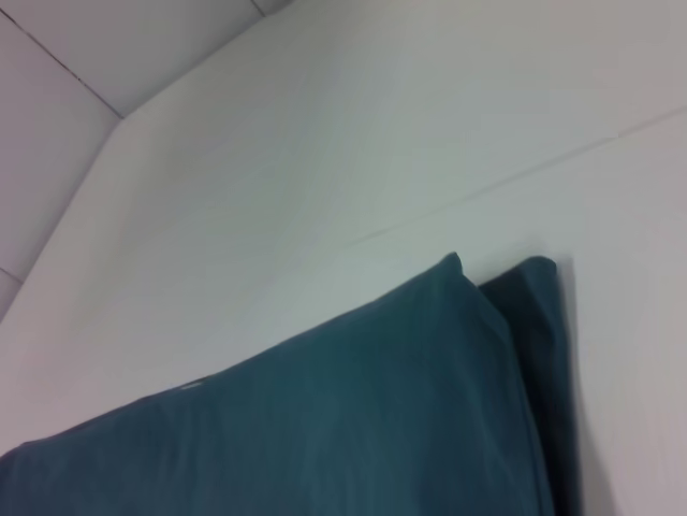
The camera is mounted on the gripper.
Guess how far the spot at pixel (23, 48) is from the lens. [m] About 1.101 meters.
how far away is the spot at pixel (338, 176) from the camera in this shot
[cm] It's about 55.9 centimeters away.
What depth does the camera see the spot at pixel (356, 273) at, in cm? Roughly 45.6 centimeters.
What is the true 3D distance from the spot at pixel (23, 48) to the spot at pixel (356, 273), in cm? Roughly 92.4 centimeters in a straight line.
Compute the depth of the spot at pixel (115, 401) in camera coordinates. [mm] Maybe 575 millimeters.
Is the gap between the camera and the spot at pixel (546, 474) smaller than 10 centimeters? No.
